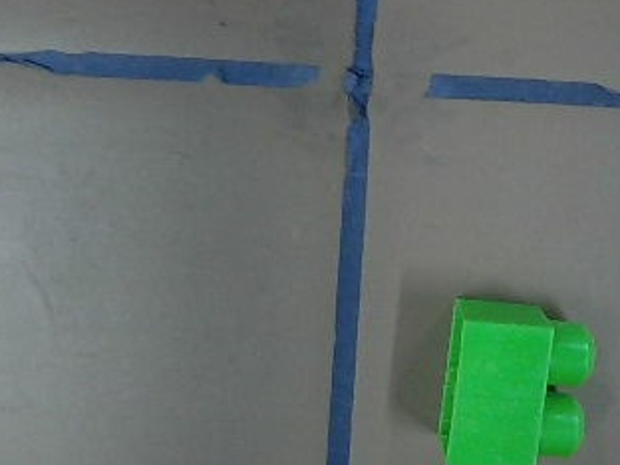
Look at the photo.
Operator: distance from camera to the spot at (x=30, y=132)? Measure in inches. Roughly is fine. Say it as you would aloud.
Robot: Sixteen inches.
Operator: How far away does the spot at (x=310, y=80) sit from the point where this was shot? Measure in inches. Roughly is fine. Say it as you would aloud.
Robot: Fifteen inches.
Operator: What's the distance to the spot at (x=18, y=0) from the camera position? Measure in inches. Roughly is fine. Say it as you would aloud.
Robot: Fifteen inches.
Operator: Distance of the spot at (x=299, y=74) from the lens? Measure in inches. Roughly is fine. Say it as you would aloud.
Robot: Fifteen inches.
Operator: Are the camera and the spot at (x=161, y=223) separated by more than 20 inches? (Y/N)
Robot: N.
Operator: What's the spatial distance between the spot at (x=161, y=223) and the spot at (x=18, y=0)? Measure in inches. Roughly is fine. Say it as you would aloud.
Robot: Four inches.
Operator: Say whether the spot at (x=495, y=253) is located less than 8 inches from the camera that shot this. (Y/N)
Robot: N.
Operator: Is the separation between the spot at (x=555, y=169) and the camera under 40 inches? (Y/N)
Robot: Y.
